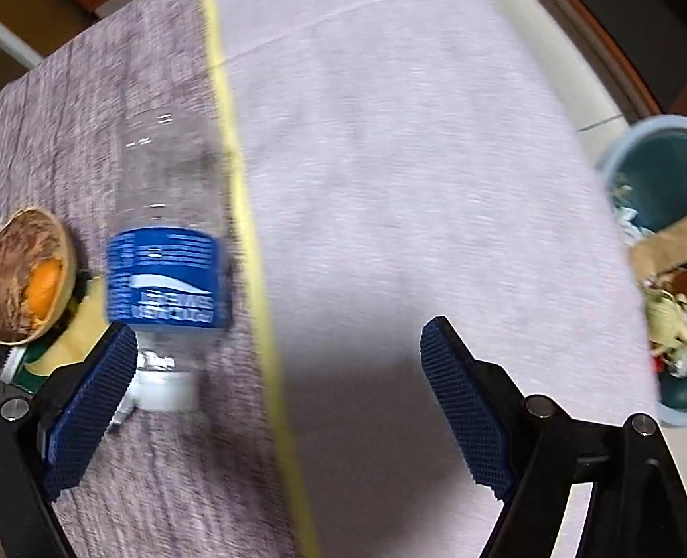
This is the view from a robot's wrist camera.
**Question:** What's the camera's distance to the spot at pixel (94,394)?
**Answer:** The camera is 3.2 inches from the spot at pixel (94,394).

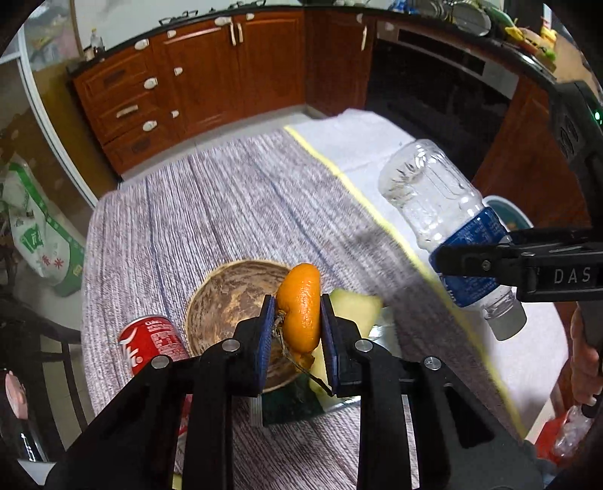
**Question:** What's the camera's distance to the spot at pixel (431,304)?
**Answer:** The camera is 7.6 inches from the spot at pixel (431,304).

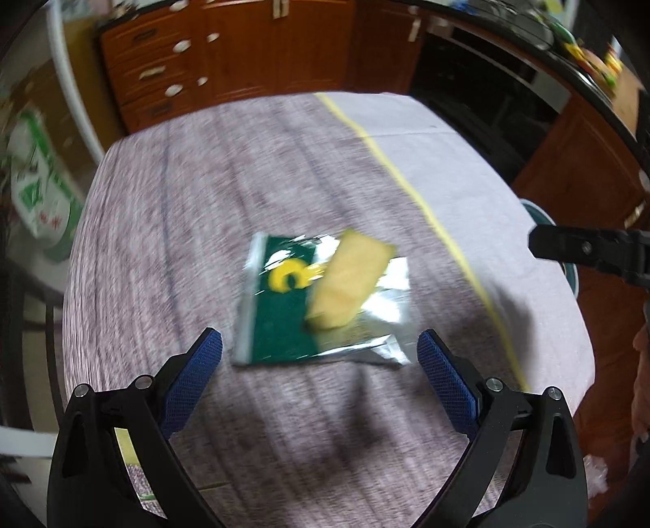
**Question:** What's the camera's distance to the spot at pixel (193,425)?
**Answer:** The camera is 4.8 inches from the spot at pixel (193,425).

